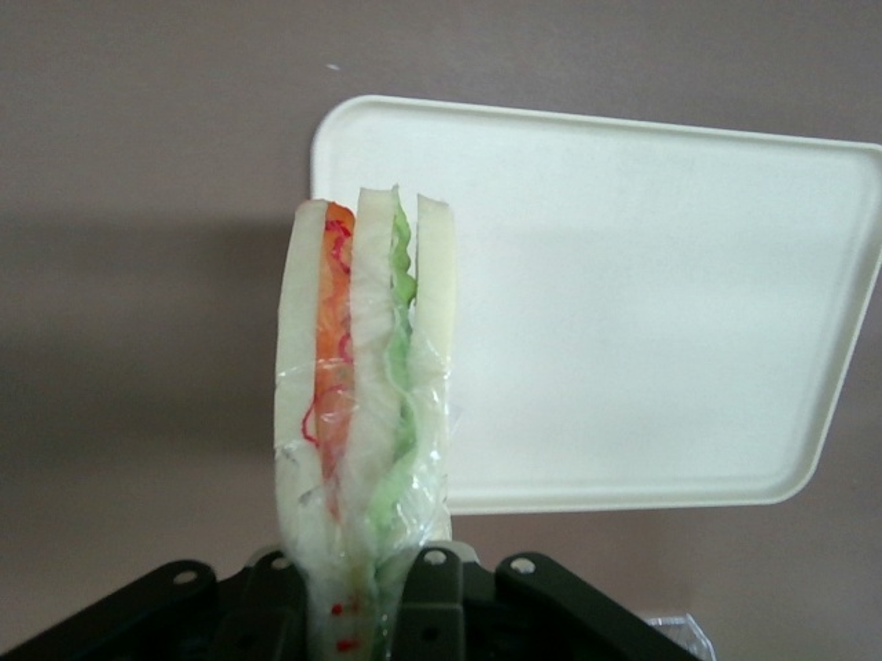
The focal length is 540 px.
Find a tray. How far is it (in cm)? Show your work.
Position in the image: (666, 281)
Edge pixels: (566, 510), (605, 119)
Size in the image = √((605 - 566)² + (510 - 119)²) = 393 px
Real size ≈ 27.3 cm
Distance from the camera = focal length · real size / size in the image = 540 · 27.3 / 393 = 37.5 cm
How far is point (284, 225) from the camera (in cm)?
31.4
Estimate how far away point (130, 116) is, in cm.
28.5
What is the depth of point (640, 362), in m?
0.37
